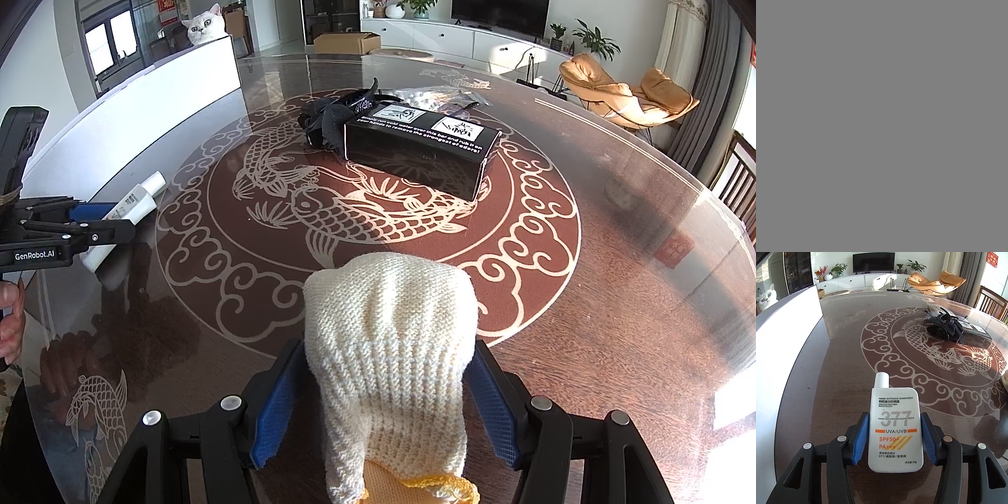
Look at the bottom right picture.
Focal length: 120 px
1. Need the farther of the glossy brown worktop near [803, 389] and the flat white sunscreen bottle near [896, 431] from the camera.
the glossy brown worktop
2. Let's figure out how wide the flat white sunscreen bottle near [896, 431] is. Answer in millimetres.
about 49mm
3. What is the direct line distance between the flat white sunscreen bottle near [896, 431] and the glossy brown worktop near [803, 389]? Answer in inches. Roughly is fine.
about 5in
